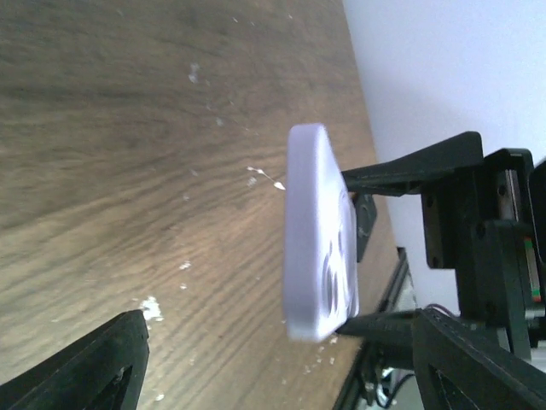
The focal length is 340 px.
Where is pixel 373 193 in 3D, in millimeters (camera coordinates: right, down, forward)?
(63, -9, 217)

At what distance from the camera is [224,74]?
12.87 inches

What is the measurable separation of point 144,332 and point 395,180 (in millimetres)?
149

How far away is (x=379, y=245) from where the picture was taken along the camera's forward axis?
66.5 centimetres

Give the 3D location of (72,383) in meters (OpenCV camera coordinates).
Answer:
(-0.037, 0.032, 0.060)

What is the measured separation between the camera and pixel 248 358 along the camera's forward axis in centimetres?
30.5

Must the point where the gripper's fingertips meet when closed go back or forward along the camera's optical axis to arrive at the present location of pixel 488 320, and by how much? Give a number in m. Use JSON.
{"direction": "forward", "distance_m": 0.073}

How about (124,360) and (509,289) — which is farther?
(509,289)

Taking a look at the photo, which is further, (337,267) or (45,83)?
(45,83)

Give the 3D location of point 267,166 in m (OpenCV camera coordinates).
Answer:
(-0.010, -0.045, 0.369)

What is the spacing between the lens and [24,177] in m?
0.175

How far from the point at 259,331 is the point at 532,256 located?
0.235 meters

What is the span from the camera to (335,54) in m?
0.593

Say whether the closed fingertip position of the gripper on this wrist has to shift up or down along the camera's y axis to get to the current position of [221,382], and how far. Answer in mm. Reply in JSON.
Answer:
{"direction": "down", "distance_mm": 108}

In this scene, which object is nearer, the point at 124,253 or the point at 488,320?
the point at 488,320

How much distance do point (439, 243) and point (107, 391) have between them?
19.6 cm

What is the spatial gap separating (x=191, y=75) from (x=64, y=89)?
0.373ft

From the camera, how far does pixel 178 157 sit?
0.872 feet

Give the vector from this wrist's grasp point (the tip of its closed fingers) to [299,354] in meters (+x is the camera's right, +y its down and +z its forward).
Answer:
(0.025, 0.129, 0.280)

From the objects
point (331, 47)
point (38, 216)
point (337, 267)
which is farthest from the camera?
point (331, 47)

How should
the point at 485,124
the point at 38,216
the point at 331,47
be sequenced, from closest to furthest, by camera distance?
the point at 38,216 → the point at 331,47 → the point at 485,124

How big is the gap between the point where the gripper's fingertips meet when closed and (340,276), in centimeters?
5.2

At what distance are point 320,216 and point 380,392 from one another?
0.561 meters

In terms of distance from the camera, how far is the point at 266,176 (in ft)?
1.199

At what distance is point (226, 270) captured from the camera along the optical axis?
0.969ft

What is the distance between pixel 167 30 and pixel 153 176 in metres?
0.126

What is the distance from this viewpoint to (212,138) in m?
0.300
